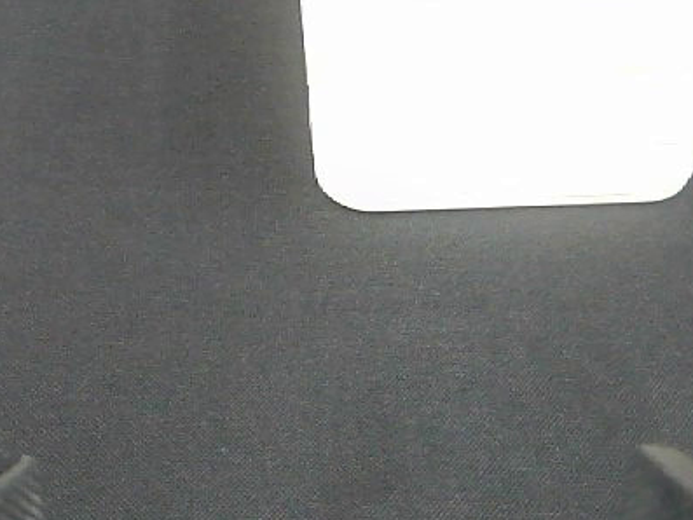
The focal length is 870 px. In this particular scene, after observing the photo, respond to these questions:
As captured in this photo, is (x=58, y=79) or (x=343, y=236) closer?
(x=343, y=236)

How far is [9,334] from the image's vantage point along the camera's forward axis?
422mm

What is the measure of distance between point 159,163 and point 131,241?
0.061 m

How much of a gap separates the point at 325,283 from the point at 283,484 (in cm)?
11.4

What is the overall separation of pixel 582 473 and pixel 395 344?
10.5 centimetres

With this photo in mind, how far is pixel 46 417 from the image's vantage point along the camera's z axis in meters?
0.394

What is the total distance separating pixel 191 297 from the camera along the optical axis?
0.442 metres

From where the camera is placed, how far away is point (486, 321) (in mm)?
441

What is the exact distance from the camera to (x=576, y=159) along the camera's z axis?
1.504ft

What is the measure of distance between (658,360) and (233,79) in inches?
11.93

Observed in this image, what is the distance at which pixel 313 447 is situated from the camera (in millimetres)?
391

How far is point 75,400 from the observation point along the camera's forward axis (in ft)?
1.314

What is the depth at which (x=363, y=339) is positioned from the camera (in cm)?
43.0

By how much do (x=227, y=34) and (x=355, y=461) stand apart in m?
0.320

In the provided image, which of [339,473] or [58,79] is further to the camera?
[58,79]

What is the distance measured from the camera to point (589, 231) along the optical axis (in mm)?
483

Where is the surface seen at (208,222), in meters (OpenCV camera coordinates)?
(-0.075, -0.020, 0.476)

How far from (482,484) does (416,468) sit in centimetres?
3.0

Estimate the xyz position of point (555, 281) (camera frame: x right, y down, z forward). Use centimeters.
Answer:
(10.9, 1.2, 45.9)

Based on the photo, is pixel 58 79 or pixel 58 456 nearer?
pixel 58 456

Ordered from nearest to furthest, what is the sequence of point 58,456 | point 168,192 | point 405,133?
1. point 58,456
2. point 405,133
3. point 168,192

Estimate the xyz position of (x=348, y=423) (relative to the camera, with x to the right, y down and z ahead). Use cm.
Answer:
(0.1, 7.5, 40.0)

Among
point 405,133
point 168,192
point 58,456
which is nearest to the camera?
point 58,456
